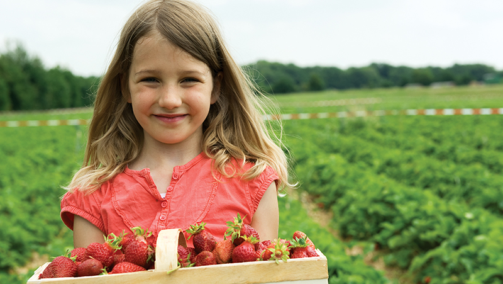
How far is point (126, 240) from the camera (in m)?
0.896
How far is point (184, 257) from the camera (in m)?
0.872
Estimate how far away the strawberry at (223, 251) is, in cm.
88.2
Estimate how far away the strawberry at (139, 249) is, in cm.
87.1
